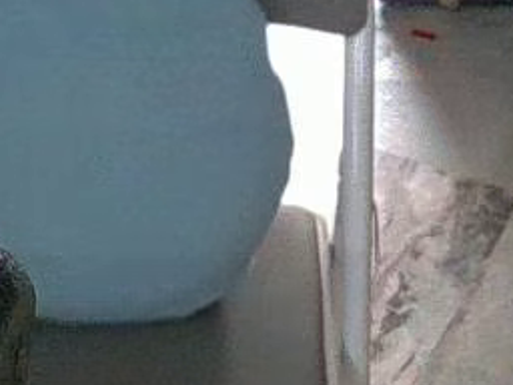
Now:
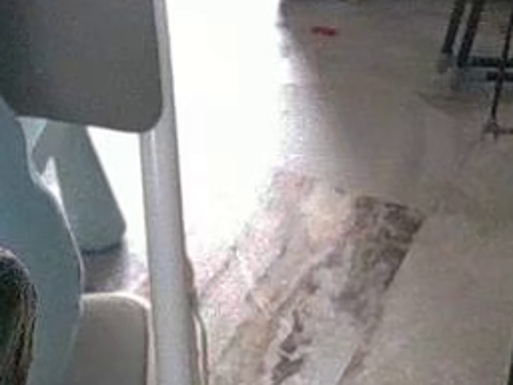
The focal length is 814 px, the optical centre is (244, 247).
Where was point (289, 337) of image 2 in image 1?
[396, 295]
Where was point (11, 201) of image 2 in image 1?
[253, 82]
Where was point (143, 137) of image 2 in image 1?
[348, 38]
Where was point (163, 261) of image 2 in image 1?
[352, 149]
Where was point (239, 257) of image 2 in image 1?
hidden
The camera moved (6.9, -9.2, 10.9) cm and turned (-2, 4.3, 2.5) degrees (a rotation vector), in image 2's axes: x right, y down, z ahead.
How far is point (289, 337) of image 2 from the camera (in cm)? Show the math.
In image 1: (396, 295)
Lens distortion: small
Without the rotation = (396, 295) rotated by (2, -4.3, -2.5) degrees = (335, 261)
Parallax in y = 261 - 337 = -76 px
Pixels from centre = 261 - 247 = 14 px
Depth = (focal length * move down - pixels from centre * move ahead) / parallax = (814 * (-9.2) - 14 * 10.9) / (-76) = (-7488.8 - 152.6) / (-76) = -7641.4 / (-76) = 100.5 cm
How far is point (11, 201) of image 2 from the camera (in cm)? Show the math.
In image 1: (253, 82)
Lens distortion: small
Without the rotation = (253, 82) rotated by (2, -4.3, -2.5) degrees = (184, 53)
Parallax in x = 184 - 11 = 173 px
Pixels from centre = 184 - 244 = -60 px
Depth = (focal length * move right - pixels from centre * move ahead) / parallax = (814 * 6.9 - (-60) * 10.9) / 173 = (5616.6 - (-654)) / 173 = 6270.6 / 173 = 36.2 cm
